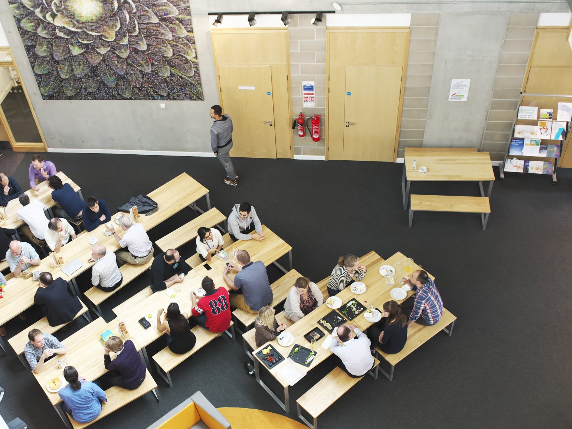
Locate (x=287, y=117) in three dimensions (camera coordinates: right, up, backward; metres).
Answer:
(-0.01, 1.63, -9.91)

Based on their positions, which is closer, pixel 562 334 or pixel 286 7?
pixel 562 334

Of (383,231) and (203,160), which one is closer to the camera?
(383,231)

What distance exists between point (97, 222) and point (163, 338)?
2.04m

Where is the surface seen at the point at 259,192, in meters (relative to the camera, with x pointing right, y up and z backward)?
(-0.46, 0.36, -9.66)

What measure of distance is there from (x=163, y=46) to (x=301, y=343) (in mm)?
5447

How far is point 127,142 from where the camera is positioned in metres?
10.5

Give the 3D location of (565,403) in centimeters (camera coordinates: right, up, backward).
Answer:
(308, -212, -675)

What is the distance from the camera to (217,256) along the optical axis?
760 centimetres

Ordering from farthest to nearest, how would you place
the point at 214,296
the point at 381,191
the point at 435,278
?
1. the point at 381,191
2. the point at 435,278
3. the point at 214,296

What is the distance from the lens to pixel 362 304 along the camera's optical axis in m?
7.12

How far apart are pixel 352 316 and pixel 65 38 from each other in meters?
6.53

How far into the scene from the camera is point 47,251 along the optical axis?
8227mm

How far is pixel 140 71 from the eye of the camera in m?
9.63

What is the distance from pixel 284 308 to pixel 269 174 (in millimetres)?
3469

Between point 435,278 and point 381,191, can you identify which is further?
point 381,191

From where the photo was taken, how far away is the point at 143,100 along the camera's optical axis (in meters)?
9.96

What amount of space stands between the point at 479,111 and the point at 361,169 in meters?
1.98

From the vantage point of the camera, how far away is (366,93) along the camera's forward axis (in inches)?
372

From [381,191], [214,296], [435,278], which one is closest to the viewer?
[214,296]

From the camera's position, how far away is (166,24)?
29.9 feet

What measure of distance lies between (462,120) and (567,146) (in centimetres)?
163

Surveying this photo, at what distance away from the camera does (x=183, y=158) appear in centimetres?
1049
